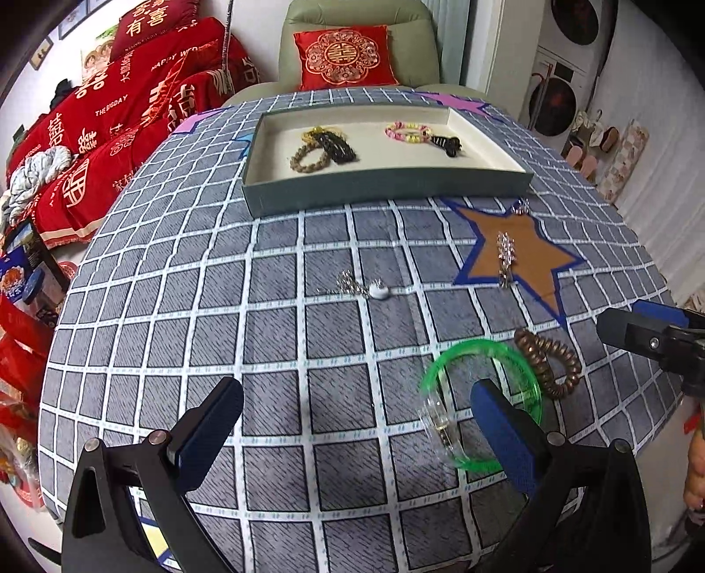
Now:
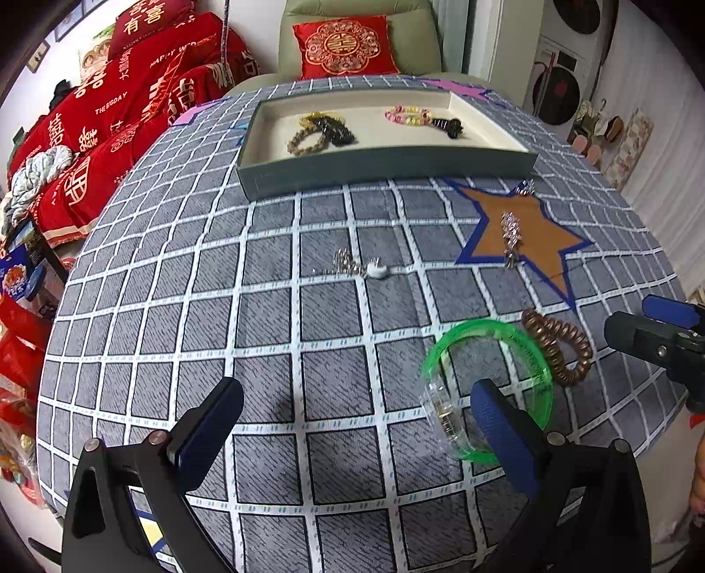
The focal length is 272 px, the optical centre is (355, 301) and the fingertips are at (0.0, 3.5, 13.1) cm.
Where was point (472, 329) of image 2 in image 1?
[467, 348]
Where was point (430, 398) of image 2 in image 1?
[428, 412]
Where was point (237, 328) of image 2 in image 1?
[245, 345]
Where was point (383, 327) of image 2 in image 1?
[384, 345]
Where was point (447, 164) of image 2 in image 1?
[445, 184]
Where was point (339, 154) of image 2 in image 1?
[342, 174]
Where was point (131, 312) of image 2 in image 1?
[137, 324]
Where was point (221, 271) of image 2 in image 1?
[228, 288]
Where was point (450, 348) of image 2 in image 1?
[447, 365]
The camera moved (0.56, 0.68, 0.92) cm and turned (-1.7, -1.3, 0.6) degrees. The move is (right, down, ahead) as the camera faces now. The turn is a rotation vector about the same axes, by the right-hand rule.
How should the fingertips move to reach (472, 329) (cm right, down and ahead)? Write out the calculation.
Match in image 1: (467, 348)
Lens distortion: too large to triangulate
Depth by eye ≈ 13.7 cm
Right of the camera ≈ 6.3 cm
Down from the camera ≈ 1.5 cm
From the fingertips = (right, down, depth) - fingertips = (6.3, 1.5, 13.7) - (0.0, 3.5, 13.1) = (6.3, -2.0, 0.6) cm
Between the fingers? no
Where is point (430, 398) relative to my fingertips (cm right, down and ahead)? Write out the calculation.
Match in image 1: (428, 412)
Lens distortion: small
With the camera's turn undone = (428, 412) rotated by (1.7, 1.3, -0.6) degrees = (435, 403)
Shift in x = 435 - 430 = 5 px, too small to triangulate
Depth by eye ≈ 12.7 cm
Right of the camera ≈ 3.7 cm
Down from the camera ≈ 4.9 cm
From the fingertips = (right, down, depth) - fingertips = (3.7, 4.9, 12.7) - (0.0, 3.5, 13.1) = (3.7, 1.4, -0.4) cm
Between the fingers? maybe
